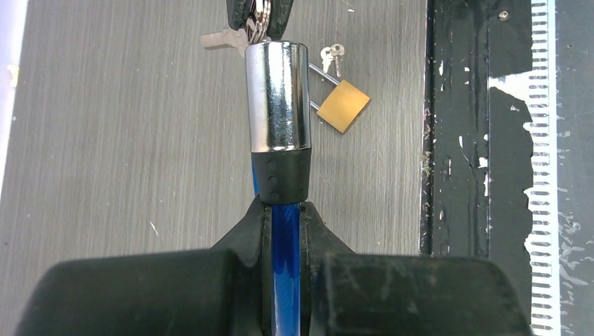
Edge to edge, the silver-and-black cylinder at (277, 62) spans 0.02 m.
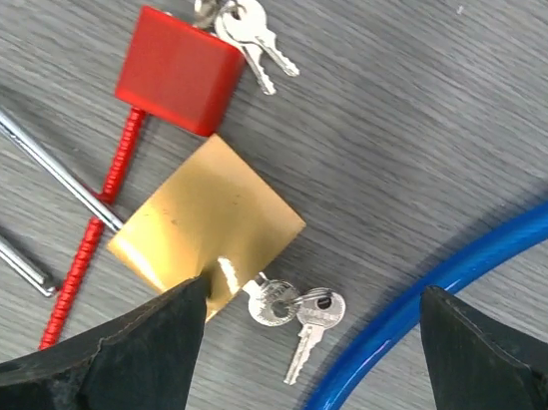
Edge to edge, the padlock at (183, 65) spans 0.03 m.
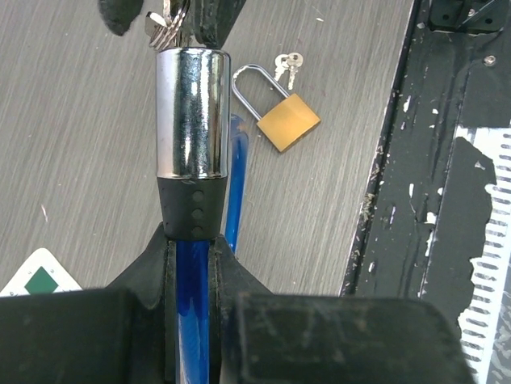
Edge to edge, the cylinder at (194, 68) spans 0.02 m.
